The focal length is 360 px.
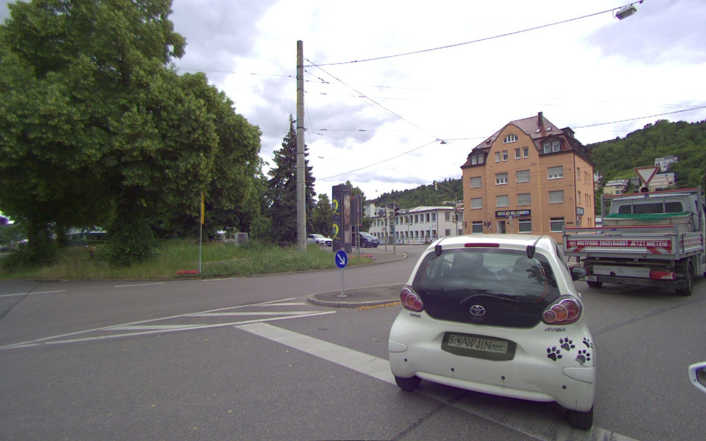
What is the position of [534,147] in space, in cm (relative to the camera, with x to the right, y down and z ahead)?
(2480, -1001, 5015)

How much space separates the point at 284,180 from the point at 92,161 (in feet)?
62.8

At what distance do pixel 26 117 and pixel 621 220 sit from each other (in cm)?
1891

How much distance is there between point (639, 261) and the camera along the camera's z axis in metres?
7.65

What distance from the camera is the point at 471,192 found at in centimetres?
5656

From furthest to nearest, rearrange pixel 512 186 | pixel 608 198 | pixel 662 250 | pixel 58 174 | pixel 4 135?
pixel 512 186 → pixel 58 174 → pixel 4 135 → pixel 608 198 → pixel 662 250

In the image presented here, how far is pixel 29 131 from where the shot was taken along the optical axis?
12807mm

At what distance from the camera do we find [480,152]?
55.7 m

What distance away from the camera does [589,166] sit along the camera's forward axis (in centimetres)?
5749

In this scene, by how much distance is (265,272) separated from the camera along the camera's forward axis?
51.6ft

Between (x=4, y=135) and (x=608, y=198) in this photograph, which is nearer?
(x=608, y=198)

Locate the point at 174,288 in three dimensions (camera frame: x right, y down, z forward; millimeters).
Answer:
(-5203, 1795, 10396)

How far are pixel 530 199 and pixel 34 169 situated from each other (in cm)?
5166

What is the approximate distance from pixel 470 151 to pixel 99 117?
50950mm

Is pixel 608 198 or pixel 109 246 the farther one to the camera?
pixel 109 246

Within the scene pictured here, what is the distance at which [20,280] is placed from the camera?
45.4 feet

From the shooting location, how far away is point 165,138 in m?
15.2

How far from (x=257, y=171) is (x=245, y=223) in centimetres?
1110

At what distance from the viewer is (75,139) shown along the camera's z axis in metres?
14.1

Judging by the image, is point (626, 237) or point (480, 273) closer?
point (480, 273)

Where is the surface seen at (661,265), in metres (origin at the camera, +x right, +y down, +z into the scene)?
(6.33, 0.85, 7.50)

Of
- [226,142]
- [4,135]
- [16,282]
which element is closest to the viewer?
[4,135]

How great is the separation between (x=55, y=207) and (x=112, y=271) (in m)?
11.1
